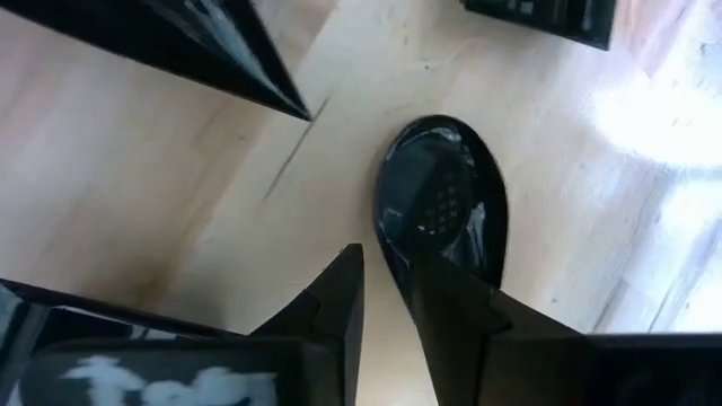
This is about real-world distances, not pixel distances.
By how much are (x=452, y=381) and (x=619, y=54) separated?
15.2 cm

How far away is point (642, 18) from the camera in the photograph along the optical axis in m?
0.153

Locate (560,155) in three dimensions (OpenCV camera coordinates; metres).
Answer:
(0.081, -0.019, 0.147)

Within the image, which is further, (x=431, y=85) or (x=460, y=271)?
(x=431, y=85)

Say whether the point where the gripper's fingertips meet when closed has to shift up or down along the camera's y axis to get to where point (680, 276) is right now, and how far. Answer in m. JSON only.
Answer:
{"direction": "down", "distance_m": 0.022}

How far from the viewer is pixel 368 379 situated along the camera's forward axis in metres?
0.129

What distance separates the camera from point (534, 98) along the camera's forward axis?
13.7 cm

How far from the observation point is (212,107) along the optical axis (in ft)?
0.314

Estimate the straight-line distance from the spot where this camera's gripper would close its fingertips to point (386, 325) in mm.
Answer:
31

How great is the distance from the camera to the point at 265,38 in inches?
3.36

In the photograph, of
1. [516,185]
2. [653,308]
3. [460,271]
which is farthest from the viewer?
[653,308]

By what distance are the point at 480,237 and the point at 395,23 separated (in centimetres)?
7.4

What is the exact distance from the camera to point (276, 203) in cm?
10.6

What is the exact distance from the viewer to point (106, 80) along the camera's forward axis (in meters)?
0.086

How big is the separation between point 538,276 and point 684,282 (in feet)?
0.365

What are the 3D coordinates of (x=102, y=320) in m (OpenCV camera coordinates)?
(-0.060, 0.028, 0.085)

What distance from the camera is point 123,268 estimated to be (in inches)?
3.69

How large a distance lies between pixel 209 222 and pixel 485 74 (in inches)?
4.02

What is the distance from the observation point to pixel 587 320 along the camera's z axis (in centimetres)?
17.2

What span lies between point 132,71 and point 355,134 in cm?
6.0

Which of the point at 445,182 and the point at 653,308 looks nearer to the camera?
the point at 445,182

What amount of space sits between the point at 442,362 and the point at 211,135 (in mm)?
80

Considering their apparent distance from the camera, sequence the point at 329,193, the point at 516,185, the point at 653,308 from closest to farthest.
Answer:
the point at 329,193, the point at 516,185, the point at 653,308

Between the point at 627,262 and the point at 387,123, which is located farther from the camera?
the point at 627,262

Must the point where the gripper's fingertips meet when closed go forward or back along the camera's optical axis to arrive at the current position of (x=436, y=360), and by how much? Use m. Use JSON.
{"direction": "back", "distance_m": 0.023}

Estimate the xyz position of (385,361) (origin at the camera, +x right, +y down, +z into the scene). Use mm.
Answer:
(9, 57, 131)

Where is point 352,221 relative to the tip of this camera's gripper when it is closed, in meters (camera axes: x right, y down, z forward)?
(-0.013, -0.012, 0.008)
